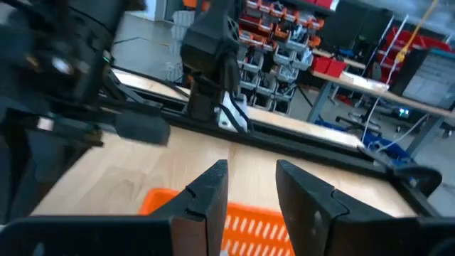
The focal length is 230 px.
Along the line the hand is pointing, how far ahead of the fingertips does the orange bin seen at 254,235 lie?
That'd be 2.3 inches.
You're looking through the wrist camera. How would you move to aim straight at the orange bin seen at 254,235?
I'd say 0.5 inches right and 4.0 inches down.
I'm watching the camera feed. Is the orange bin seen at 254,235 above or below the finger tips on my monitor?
The orange bin seen at 254,235 appears below the finger tips in the picture.
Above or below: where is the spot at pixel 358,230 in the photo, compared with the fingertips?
The spot at pixel 358,230 appears below the fingertips in the photo.
